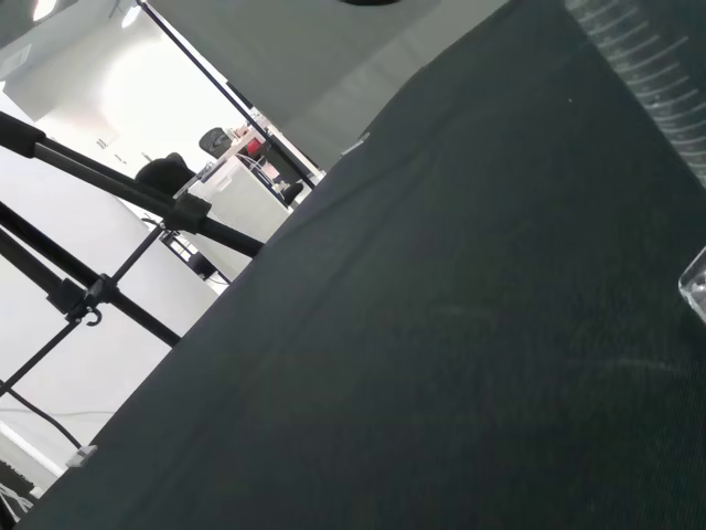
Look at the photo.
Q: Measure how far point (332, 340) and point (664, 421) are from each other. Give it in centimeters.
A: 19.2
Q: I'd like the distance from the camera to point (507, 181). Give it in centimeters.
A: 31.5
Q: How far from the camera would you say point (366, 144) is, in centimeters?
A: 71.1
Q: Which is farther from the spot the photo was taken from, point (332, 340) or point (664, 421)?
A: point (332, 340)
